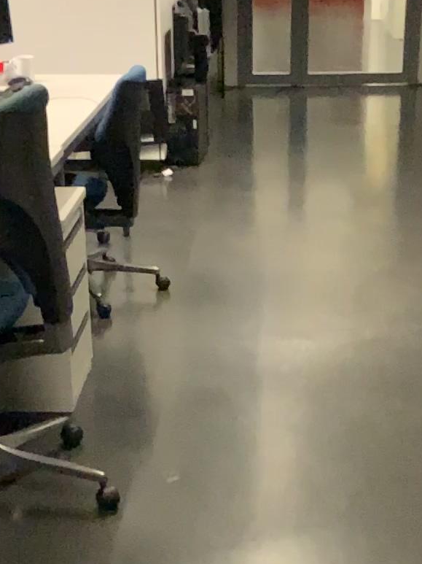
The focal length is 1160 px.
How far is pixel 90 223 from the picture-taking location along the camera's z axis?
452 centimetres

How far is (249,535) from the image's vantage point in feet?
9.31

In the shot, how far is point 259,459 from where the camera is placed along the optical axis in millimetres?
3226

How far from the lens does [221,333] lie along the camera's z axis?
13.8ft

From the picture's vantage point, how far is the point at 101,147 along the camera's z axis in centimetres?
457

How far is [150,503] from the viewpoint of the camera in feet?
9.88

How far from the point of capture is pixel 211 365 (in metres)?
3.90
